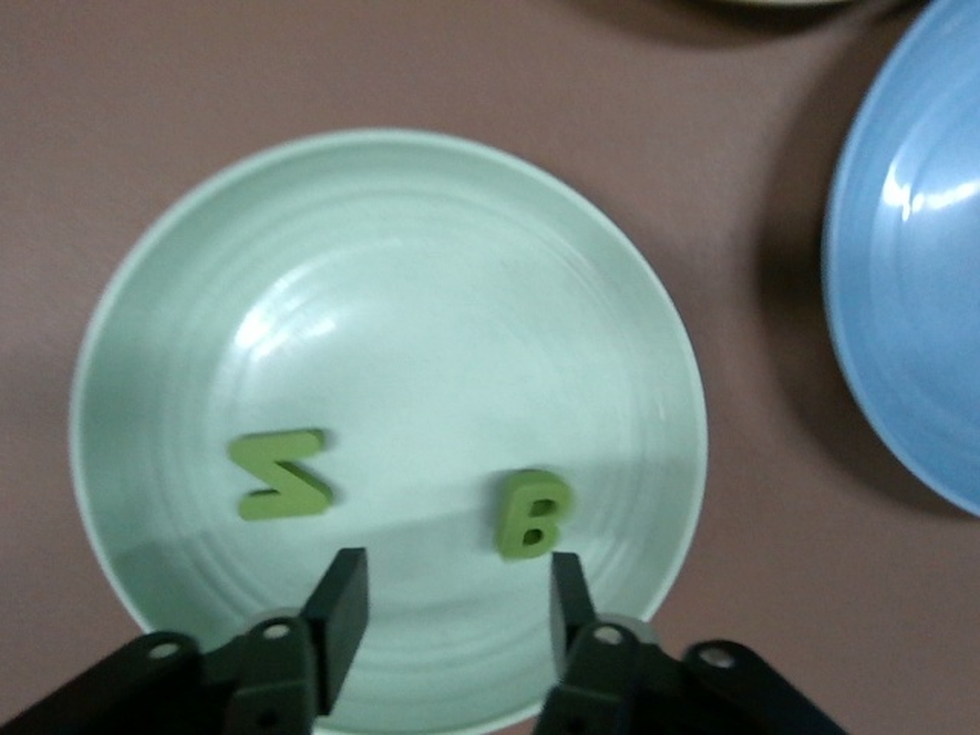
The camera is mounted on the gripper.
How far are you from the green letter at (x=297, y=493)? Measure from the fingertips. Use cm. roughly 7.2 cm
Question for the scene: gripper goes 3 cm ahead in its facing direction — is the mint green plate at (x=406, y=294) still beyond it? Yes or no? yes
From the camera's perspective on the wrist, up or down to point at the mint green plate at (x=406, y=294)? up
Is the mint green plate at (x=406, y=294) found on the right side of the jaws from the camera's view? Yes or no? no
